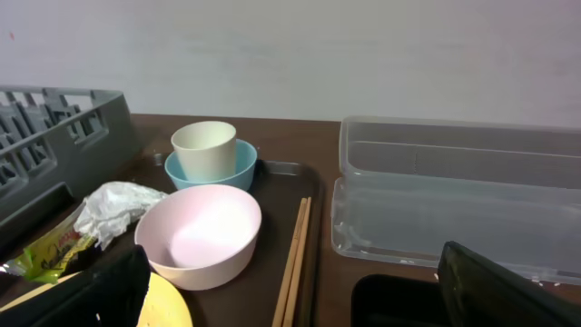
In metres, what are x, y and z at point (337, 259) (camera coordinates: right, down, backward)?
(0.051, 0.099, -0.301)

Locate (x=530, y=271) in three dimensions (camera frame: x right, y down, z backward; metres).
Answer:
(0.234, 0.105, -0.281)

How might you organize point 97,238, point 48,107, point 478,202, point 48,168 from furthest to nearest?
point 48,107 > point 48,168 > point 97,238 > point 478,202

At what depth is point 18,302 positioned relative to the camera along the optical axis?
0.829ft

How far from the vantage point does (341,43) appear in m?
0.534

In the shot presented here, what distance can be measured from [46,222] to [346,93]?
1.683 feet

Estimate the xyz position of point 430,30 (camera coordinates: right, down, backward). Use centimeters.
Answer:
(24.6, -22.6, -50.2)

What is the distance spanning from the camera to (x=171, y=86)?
24.70 inches

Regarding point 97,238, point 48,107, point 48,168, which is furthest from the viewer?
point 48,107

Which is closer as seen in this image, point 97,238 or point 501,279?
point 501,279

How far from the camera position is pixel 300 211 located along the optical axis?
35.8 cm

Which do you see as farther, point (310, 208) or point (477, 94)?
point (477, 94)

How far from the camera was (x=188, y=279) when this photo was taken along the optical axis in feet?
0.824

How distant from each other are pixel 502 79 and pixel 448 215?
0.401 metres

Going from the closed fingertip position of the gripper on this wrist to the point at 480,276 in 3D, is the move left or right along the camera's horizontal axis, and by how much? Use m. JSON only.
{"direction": "right", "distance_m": 0.050}

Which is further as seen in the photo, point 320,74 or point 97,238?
point 320,74

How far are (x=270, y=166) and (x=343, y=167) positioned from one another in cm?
19.4

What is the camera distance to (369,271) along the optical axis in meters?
0.288

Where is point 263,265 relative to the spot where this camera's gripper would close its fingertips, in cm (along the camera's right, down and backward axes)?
(-2.4, 6.9, -20.0)

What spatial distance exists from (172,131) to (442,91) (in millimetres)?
524

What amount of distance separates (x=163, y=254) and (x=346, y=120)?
244 mm

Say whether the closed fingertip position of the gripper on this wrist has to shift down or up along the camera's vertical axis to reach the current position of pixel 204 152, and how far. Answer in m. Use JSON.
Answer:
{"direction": "up", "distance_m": 0.046}

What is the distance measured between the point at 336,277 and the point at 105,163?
14.74 inches

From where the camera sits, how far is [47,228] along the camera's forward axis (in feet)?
1.155

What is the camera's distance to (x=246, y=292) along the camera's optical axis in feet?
0.885

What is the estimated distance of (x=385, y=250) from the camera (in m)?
0.307

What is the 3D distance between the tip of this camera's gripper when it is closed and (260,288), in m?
0.197
